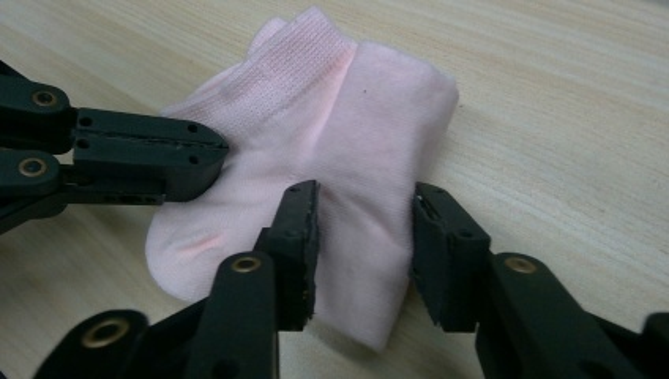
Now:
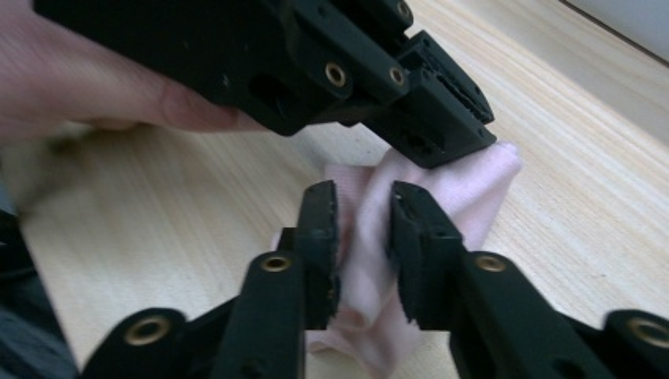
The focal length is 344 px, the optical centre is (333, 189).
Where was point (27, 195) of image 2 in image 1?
out of view
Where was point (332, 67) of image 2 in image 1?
moved
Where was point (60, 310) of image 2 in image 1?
out of view
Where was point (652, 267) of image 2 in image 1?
[507, 81]
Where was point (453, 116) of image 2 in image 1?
moved
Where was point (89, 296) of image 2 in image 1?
out of view
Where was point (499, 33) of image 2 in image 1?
out of view
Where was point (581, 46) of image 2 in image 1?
out of view
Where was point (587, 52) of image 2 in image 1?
out of view
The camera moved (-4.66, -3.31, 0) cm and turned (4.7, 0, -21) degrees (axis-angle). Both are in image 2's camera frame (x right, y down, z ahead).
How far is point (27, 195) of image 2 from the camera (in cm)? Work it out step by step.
In image 1: out of view, so can't triangulate
Depth ~ 14.3 cm
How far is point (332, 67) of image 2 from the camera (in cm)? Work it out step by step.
In image 1: it moved, so can't triangulate
Depth ~ 7.3 cm
